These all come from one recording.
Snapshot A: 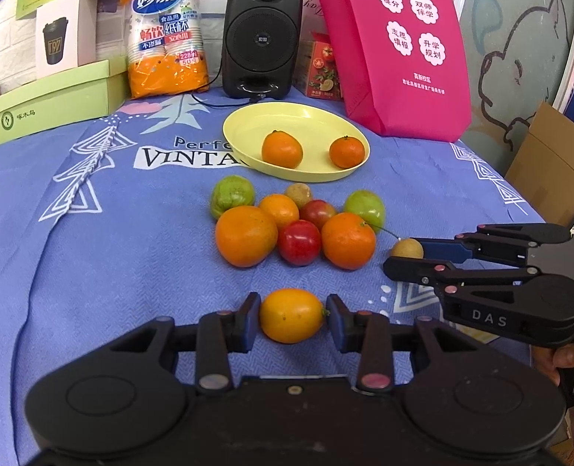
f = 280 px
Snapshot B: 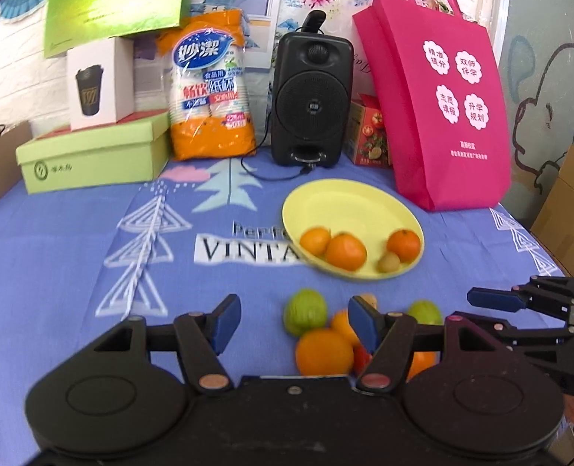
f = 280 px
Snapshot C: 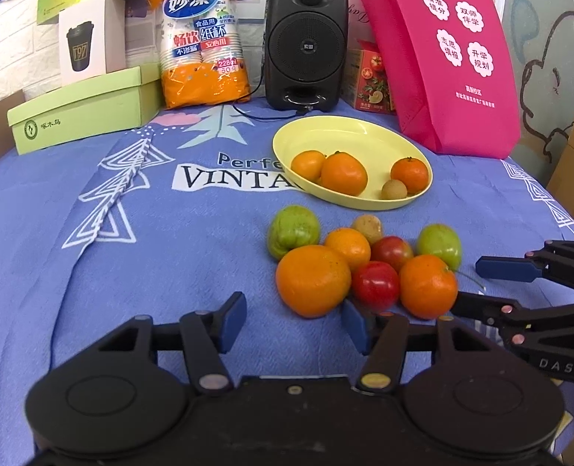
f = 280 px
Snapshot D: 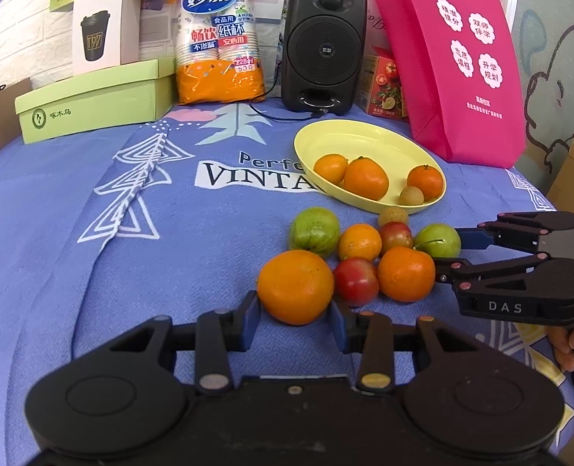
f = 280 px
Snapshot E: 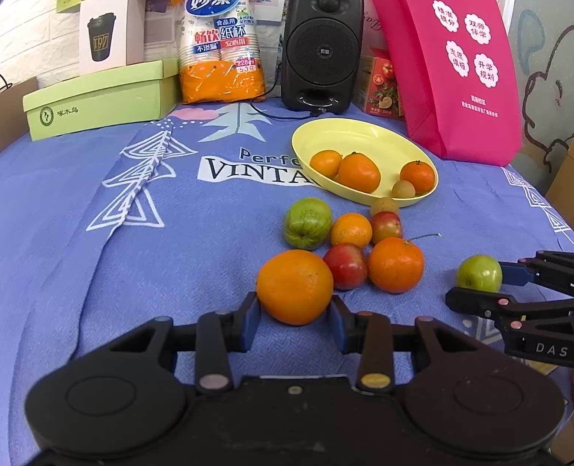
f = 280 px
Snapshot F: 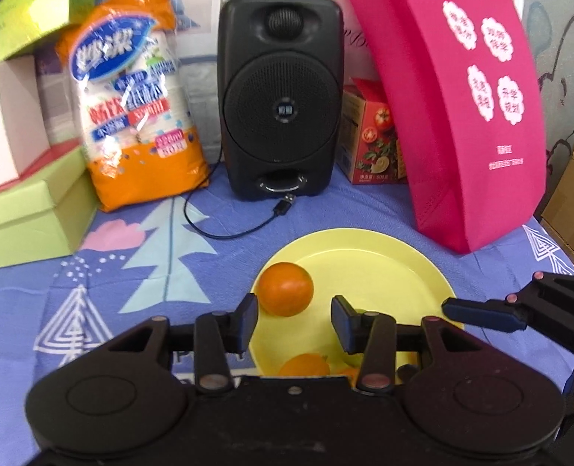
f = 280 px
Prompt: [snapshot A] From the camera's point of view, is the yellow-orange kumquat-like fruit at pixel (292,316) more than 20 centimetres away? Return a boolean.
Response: false

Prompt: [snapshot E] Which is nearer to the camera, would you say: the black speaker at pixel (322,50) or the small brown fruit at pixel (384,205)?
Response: small brown fruit

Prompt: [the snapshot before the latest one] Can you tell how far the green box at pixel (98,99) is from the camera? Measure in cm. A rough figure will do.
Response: 32

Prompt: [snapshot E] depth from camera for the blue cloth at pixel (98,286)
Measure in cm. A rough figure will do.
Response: 15

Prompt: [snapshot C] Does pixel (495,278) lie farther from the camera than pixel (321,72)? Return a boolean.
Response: false

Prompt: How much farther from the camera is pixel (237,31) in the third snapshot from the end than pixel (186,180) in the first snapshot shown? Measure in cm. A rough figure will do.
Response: 10

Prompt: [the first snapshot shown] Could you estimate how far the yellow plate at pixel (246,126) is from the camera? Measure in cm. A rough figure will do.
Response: 35

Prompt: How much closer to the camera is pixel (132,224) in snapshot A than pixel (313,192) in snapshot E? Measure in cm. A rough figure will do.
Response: 7

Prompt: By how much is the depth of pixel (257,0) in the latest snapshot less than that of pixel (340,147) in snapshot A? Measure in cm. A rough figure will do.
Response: 11

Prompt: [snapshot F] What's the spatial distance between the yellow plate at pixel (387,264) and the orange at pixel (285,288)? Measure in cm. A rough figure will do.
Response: 12

